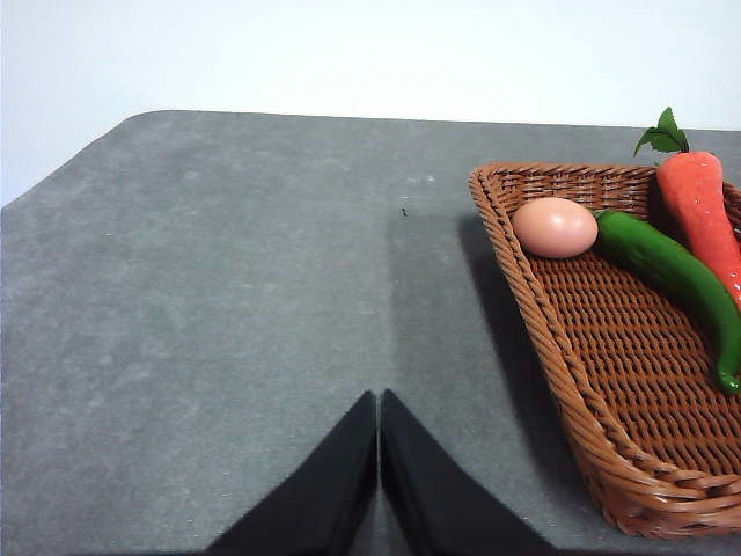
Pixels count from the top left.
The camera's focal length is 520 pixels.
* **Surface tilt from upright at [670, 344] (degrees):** 88°
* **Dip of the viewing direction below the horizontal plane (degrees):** 33°
